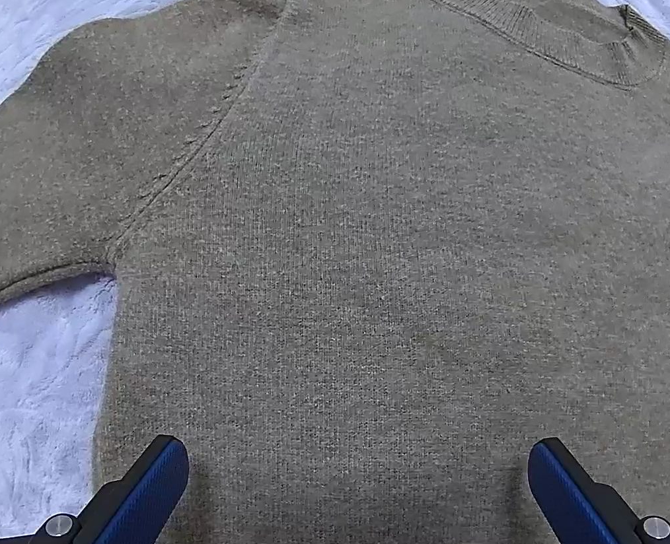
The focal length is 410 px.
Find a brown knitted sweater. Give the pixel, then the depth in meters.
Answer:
(384, 267), 0.119 meters

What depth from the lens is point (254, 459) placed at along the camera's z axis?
0.10 m

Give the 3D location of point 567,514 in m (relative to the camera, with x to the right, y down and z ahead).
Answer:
(0.052, 0.053, 0.069)

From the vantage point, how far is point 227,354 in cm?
11.4

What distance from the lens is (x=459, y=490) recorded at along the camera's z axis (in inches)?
3.78

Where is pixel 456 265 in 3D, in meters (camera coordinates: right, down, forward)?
(0.036, -0.002, 0.117)

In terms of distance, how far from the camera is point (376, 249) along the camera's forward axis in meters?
0.12

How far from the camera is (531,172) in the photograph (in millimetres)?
131

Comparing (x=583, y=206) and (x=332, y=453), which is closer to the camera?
(x=332, y=453)

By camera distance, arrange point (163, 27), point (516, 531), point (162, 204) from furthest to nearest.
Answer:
1. point (163, 27)
2. point (162, 204)
3. point (516, 531)

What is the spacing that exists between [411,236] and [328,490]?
7.8cm

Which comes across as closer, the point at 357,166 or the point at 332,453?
the point at 332,453

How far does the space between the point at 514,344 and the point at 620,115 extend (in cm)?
13.2

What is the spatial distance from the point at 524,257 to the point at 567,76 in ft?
0.36

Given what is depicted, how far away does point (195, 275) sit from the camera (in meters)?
0.12

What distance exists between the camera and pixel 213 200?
13.2 centimetres

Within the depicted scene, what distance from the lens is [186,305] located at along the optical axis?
12.0 centimetres

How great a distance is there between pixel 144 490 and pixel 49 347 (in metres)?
0.11
